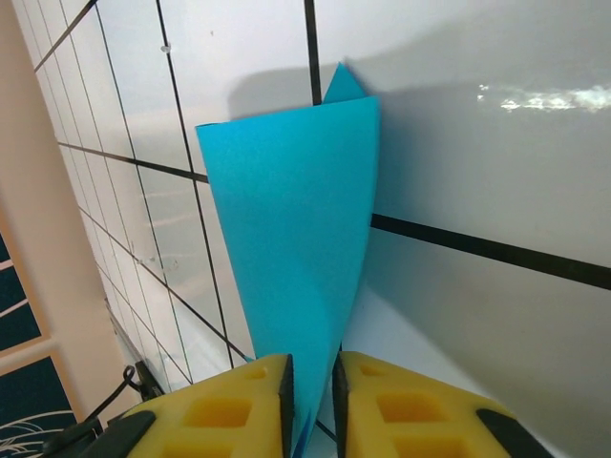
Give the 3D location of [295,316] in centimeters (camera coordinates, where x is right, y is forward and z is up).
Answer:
(-0.3, 13.3, -2.9)

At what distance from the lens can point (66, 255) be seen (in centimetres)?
63.9

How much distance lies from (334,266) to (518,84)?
0.210 ft

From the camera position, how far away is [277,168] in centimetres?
11.0

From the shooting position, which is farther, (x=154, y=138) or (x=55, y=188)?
(x=55, y=188)

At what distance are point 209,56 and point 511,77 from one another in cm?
11.2

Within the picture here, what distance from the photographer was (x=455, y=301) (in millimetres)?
88

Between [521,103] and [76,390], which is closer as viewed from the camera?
[521,103]

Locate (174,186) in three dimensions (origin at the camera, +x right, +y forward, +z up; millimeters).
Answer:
(-75, 216, 27)

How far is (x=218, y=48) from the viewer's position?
0.442 feet

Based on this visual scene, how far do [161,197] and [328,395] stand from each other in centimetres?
16.2

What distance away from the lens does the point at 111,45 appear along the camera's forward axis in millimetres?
228

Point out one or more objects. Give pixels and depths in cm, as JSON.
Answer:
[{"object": "bench", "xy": [458, 124], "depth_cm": 7.4}]

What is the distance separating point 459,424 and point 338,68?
0.08m

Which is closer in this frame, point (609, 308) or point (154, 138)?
point (609, 308)

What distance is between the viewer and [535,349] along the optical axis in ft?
0.25

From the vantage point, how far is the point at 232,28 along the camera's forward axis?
12.4 centimetres

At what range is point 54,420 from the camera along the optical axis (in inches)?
27.81
